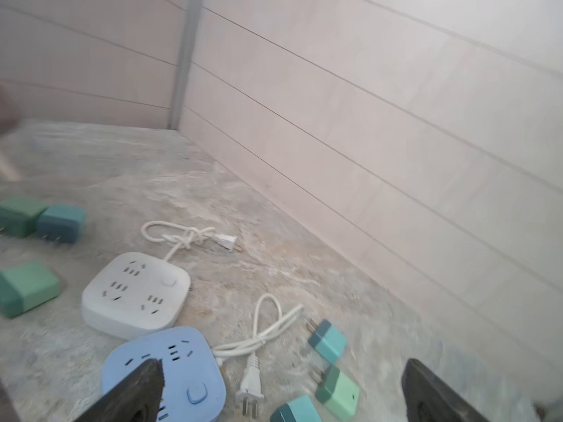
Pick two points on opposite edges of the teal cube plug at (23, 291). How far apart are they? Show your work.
Physical size ~ 4.7 cm
Endpoints: (12, 267), (32, 308)
Size in the image = sqrt((32 - 12)**2 + (308 - 267)**2) = 46 px
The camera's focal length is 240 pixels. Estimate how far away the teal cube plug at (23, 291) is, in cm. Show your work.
Depth = focal length * physical size / size in the image = 240 * 4.7 / 46 = 24.5 cm
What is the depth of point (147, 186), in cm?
52.1
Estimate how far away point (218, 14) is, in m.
0.685
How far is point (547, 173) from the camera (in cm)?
43.6
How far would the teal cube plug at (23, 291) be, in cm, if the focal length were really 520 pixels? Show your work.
Depth = focal length * physical size / size in the image = 520 * 4.7 / 46 = 53.1 cm
